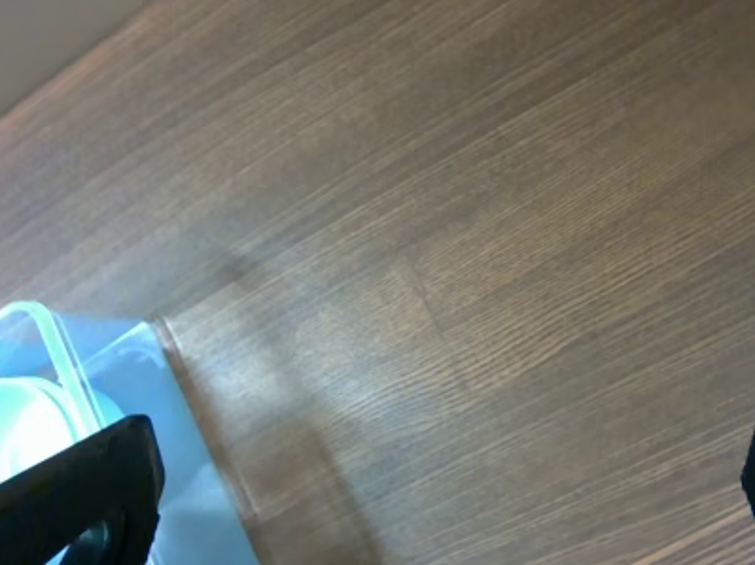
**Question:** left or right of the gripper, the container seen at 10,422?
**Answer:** Left, I think.

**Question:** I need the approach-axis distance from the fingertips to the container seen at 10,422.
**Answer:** Estimated 224 millimetres.

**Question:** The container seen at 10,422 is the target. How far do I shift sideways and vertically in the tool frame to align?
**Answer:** Go 293 millimetres left and 205 millimetres down.

